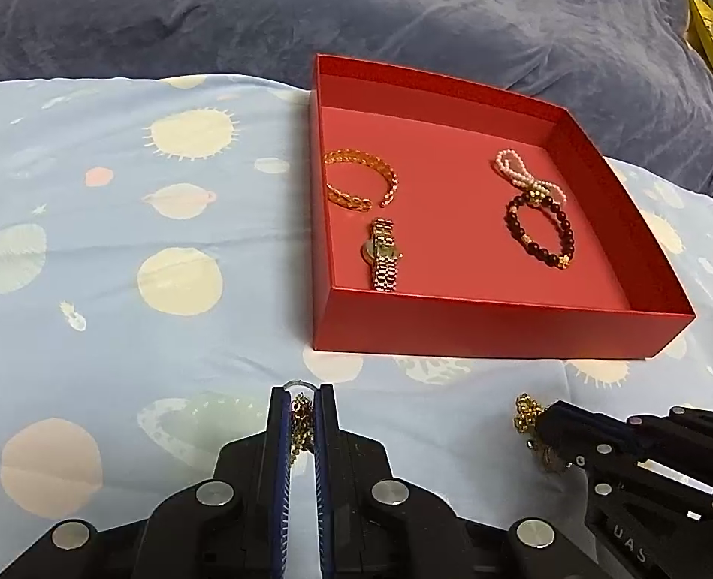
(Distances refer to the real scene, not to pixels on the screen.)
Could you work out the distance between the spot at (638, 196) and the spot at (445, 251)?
299 millimeters.
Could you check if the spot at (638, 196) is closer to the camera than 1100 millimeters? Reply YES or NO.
YES.
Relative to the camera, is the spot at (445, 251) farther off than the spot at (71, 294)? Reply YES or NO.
YES.
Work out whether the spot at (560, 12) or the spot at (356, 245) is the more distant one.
The spot at (560, 12).
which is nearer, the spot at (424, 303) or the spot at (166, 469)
The spot at (166, 469).
